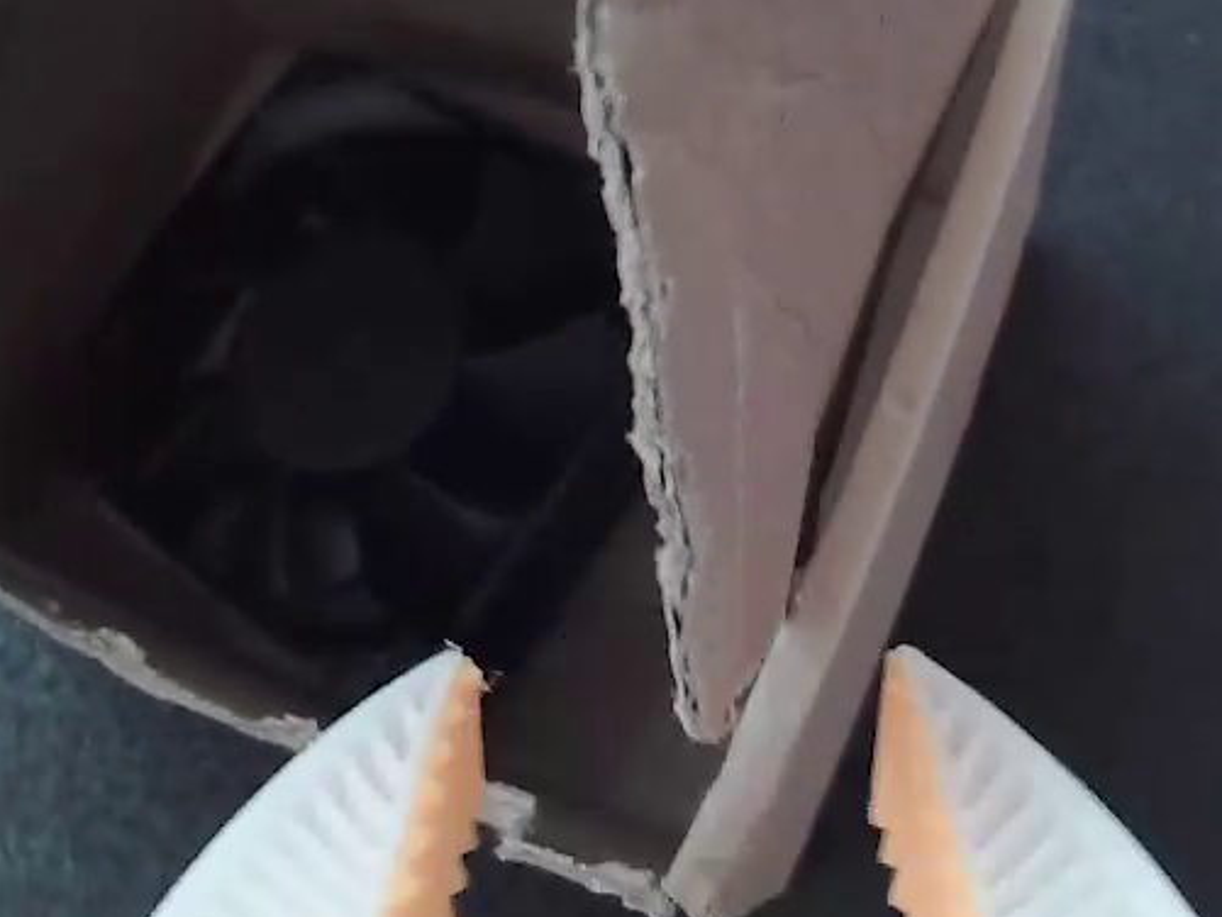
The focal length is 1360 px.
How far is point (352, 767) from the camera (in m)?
0.13
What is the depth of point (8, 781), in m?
0.23
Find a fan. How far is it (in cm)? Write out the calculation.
Pixel: (386, 462)
Edge pixels: (246, 607), (540, 149)
Span in pixels = sqrt((540 - 246)^2 + (607 - 149)^2) = 544 px
Physical span ≈ 10.0 cm
Distance = focal length * physical span / span in pixels = 1360 * 10.0 / 544 = 25.0 cm
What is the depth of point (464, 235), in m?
0.24
